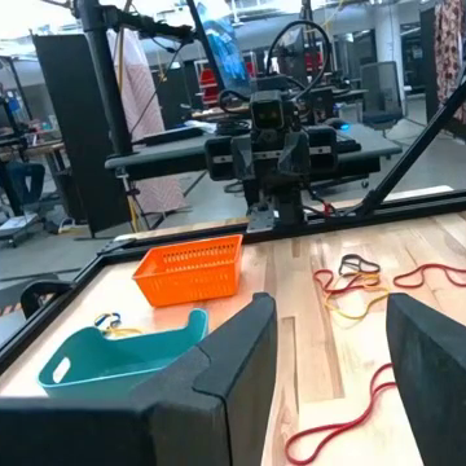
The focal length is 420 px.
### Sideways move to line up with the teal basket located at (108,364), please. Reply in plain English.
22.0 cm to the left.

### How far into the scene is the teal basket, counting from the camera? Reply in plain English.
I'd estimate 46.5 cm.

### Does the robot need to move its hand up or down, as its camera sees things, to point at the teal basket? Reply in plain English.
It has to go down to point at the teal basket.

